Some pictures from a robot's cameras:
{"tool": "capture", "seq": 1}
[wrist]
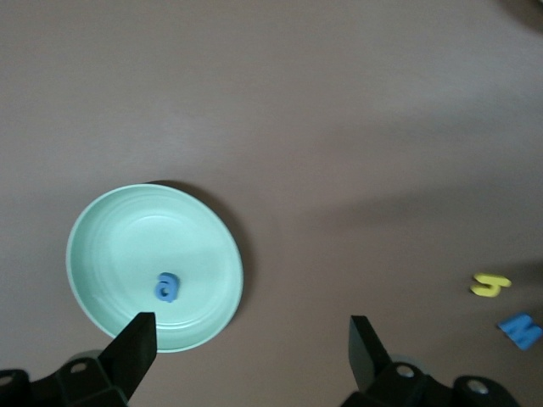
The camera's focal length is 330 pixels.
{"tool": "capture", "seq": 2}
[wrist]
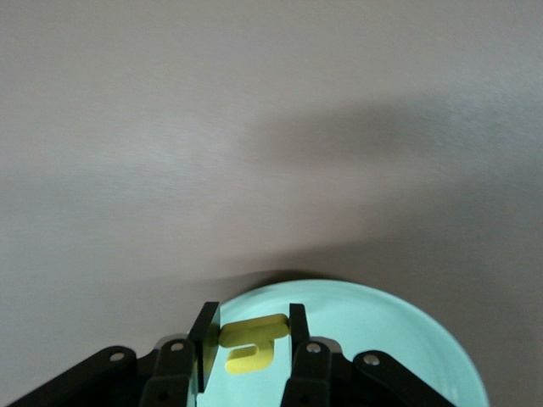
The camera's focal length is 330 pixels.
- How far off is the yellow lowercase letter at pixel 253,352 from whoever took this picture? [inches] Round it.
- around 6 inches
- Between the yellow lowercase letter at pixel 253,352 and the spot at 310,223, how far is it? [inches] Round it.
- around 3 inches
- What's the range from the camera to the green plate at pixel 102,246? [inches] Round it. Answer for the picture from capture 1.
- around 15 inches
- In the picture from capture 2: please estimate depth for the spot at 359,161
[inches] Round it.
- around 8 inches
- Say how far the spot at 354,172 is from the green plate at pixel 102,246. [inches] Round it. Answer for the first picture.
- around 12 inches
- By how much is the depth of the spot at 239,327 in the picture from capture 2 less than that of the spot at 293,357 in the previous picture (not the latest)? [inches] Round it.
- 10 inches
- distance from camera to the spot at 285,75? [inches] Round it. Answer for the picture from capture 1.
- around 13 inches
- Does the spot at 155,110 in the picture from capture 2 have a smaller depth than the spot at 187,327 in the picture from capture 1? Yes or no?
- yes
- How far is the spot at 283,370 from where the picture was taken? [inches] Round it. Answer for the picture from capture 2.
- around 9 inches
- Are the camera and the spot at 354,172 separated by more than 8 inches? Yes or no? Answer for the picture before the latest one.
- yes
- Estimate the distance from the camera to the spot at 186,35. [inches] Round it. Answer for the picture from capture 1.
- around 13 inches
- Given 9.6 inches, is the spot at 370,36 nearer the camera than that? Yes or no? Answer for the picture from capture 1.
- no
